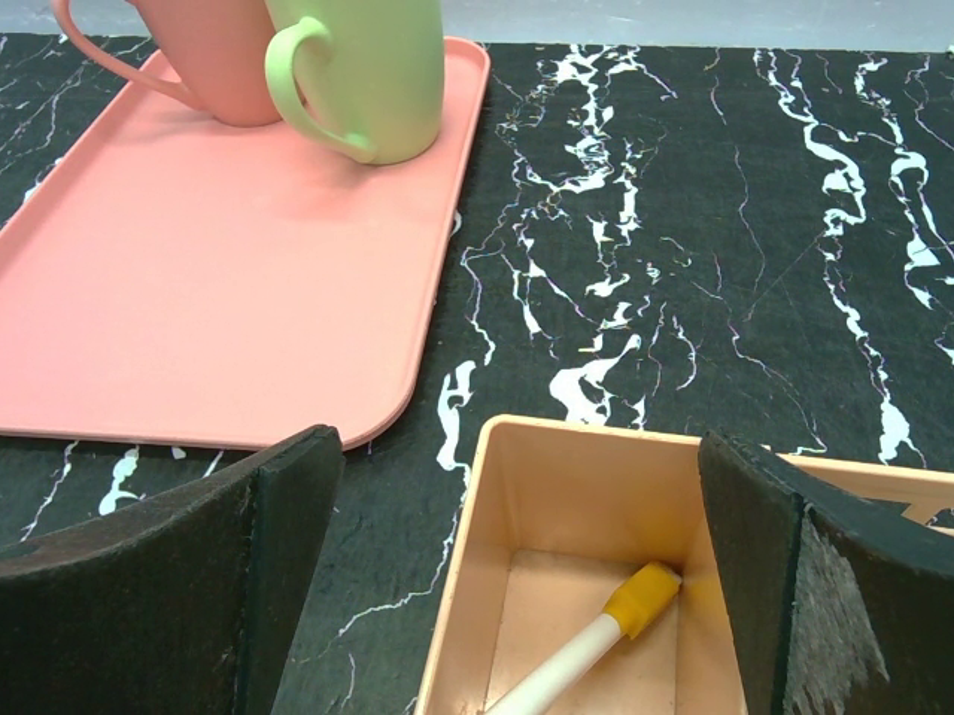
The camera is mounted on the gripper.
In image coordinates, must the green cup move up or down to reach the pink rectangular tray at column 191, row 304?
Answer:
down
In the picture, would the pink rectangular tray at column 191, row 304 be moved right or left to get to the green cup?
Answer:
right
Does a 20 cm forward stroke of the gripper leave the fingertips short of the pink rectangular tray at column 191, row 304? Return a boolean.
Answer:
false
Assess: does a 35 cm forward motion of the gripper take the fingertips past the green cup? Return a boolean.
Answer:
true
